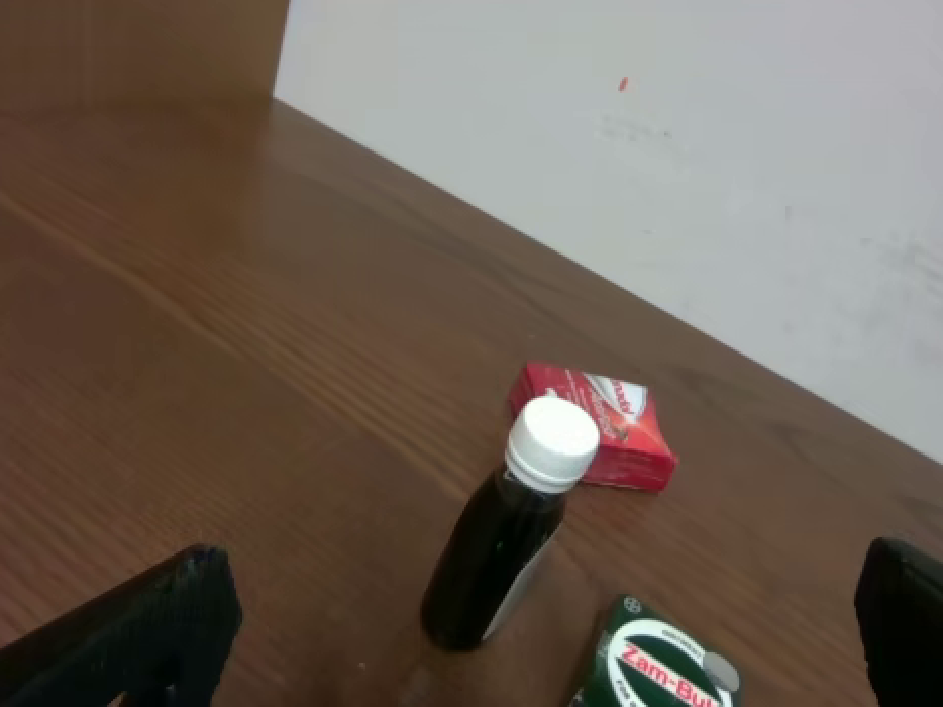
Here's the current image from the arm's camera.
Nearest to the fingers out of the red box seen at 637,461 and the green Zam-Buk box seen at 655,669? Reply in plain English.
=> Of the red box seen at 637,461 and the green Zam-Buk box seen at 655,669, the one the claw is nearest to is the green Zam-Buk box.
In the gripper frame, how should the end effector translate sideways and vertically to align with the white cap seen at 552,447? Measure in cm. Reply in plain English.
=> The sideways and vertical offset from the gripper's axis to the white cap seen at 552,447 is 0.7 centimetres to the right and 5.3 centimetres down.
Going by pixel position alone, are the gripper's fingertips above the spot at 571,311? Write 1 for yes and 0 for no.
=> 0.
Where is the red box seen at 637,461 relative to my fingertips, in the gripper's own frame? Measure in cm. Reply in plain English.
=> In the end effector's own frame, reaching the red box seen at 637,461 takes a move of 6.0 centimetres to the right, 15.3 centimetres down and 23.7 centimetres forward.
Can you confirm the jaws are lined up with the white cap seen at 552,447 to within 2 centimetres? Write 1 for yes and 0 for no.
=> 0
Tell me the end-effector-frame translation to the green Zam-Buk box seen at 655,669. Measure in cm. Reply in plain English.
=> Measured from the fingertips in the gripper's own frame, the green Zam-Buk box seen at 655,669 lies 5.0 centimetres to the right, 16.1 centimetres down and 10.8 centimetres forward.
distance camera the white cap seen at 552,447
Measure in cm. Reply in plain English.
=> Seen from the camera, the white cap seen at 552,447 lies at a depth of 21.6 centimetres.
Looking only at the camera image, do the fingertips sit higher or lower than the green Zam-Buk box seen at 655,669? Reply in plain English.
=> In the camera image, the fingertips appear higher than the green Zam-Buk box seen at 655,669.
